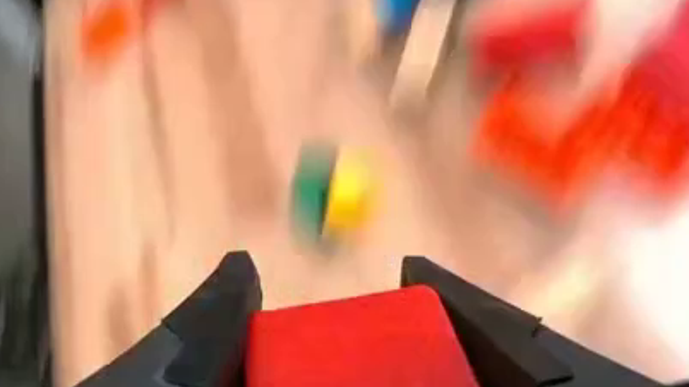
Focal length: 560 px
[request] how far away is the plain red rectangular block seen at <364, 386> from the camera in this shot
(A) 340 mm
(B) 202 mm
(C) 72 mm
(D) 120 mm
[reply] (C)
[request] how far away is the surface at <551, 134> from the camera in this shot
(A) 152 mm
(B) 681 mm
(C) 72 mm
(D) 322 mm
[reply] (D)
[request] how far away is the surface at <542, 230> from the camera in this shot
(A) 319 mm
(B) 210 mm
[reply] (A)
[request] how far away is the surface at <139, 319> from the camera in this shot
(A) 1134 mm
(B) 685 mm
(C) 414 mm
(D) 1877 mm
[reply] (C)
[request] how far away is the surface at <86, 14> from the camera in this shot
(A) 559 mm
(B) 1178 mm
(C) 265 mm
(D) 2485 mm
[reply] (A)
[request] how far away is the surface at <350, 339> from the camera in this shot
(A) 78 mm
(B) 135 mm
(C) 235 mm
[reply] (A)
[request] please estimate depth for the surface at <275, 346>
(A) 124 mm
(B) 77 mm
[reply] (B)
